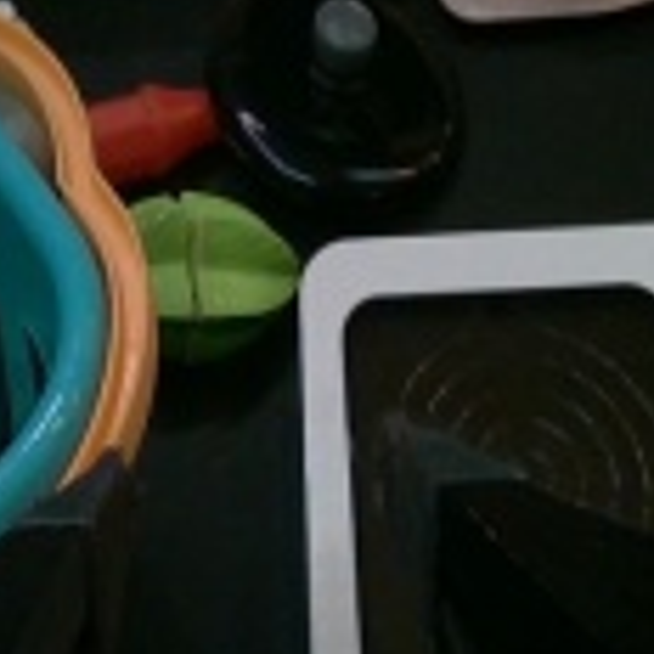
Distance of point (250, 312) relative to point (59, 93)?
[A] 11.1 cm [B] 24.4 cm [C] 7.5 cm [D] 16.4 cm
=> A
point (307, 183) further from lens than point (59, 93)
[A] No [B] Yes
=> B
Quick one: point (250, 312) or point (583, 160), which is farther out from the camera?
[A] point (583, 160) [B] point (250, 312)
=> A
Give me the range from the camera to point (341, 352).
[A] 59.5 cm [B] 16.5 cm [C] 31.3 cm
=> C
